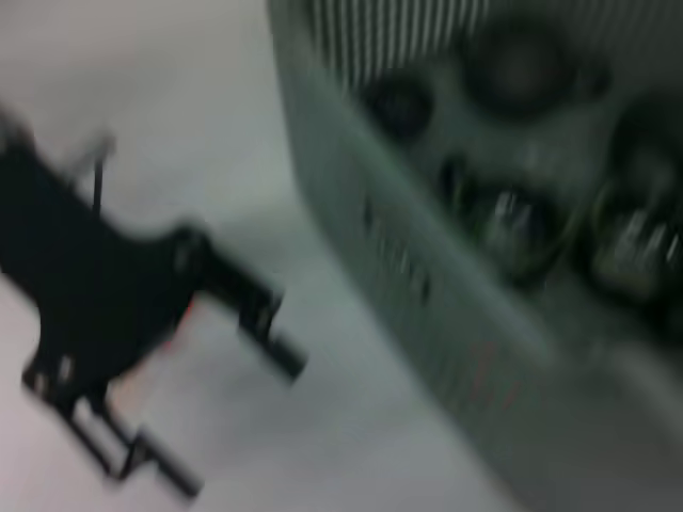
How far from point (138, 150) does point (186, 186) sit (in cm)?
5.2

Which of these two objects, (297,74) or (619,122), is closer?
(297,74)

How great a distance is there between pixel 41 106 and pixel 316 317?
11.34 inches

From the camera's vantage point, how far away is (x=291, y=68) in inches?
11.98

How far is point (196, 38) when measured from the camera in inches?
21.76

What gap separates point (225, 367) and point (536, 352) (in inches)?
8.93

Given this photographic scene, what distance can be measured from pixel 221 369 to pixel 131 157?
18.8 cm

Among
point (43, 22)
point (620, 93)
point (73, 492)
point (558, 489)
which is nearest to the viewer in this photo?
point (558, 489)

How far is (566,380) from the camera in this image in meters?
0.220

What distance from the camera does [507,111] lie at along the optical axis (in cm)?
47.2

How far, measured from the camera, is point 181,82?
1.730ft

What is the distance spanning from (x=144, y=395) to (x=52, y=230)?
0.528ft

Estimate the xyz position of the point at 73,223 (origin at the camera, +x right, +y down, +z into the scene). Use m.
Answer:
(-0.112, -0.015, 0.265)

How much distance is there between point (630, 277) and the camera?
0.418 m

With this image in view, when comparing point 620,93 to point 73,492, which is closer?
point 73,492

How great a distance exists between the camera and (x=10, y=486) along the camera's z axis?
36.7 cm

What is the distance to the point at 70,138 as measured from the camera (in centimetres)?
49.8

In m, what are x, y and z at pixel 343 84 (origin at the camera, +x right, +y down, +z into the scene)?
(-0.003, -0.126, 0.465)

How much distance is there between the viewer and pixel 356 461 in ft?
1.225

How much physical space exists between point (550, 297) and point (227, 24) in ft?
1.164

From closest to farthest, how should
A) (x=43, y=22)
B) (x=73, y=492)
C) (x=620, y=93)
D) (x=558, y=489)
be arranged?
(x=558, y=489), (x=73, y=492), (x=620, y=93), (x=43, y=22)

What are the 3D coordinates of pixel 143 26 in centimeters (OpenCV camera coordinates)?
(-17.5, -20.1, 56.1)

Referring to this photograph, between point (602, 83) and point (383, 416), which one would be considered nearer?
point (383, 416)
